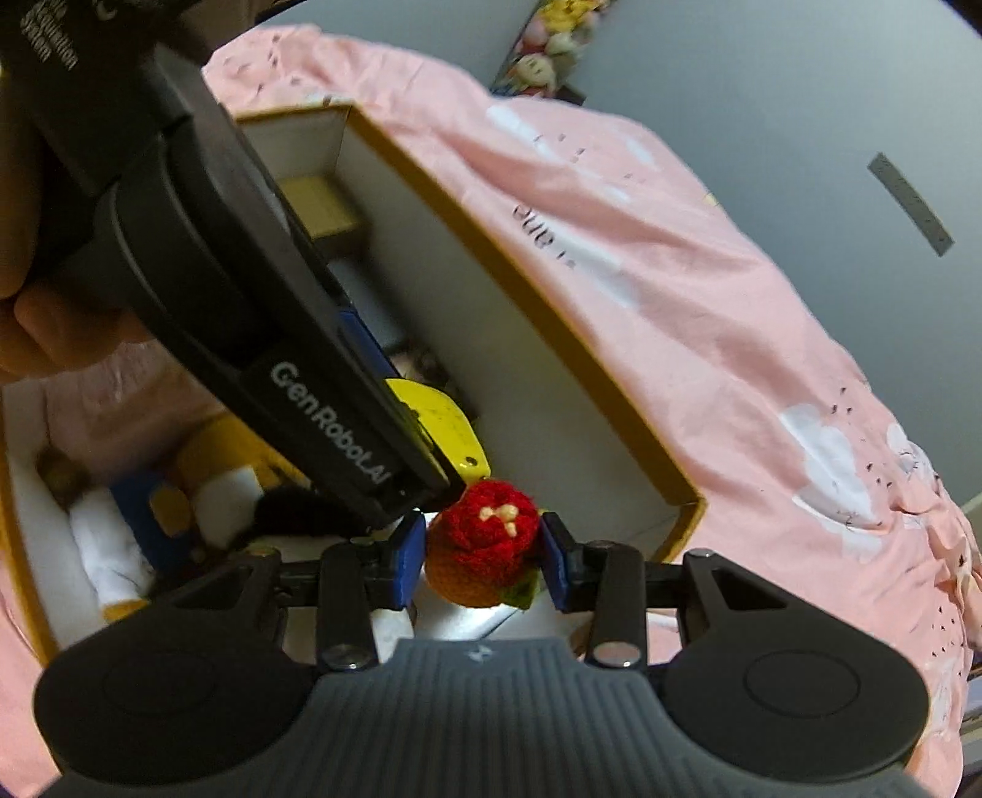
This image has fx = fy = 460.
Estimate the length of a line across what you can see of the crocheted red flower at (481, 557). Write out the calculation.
Real size ≈ 4.1 cm
Edge pixels: (480, 607), (485, 478)
Size in pixels = √((485 - 480)² + (607 - 478)²) = 129 px
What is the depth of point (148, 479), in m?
0.153
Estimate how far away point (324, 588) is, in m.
0.076
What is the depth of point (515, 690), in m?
0.051
